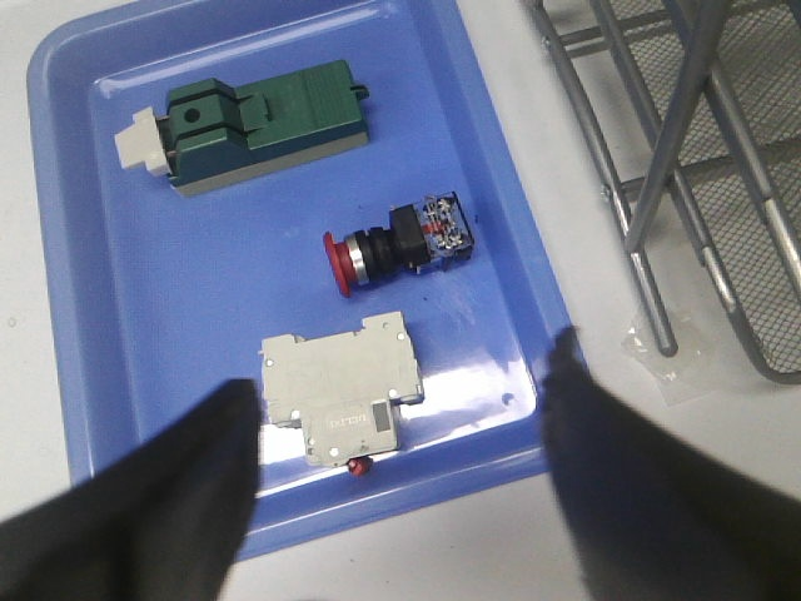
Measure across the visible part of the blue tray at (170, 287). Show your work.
True span ≈ 26.5 cm
Opposite edges: (51, 295), (538, 238)
Span in pixels = √((538 − 51)² + (295 − 238)²) = 490 px
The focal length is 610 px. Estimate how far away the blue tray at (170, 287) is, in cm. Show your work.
Distance from the camera = focal length × true span / span in pixels = 610 × 26.5 / 490 = 33.0 cm
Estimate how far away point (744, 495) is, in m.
0.073
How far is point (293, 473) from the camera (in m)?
0.328
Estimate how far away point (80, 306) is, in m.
0.337
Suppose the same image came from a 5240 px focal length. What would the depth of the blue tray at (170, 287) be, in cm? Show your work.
Distance from the camera = focal length × true span / span in pixels = 5240 × 26.5 / 490 = 283.4 cm
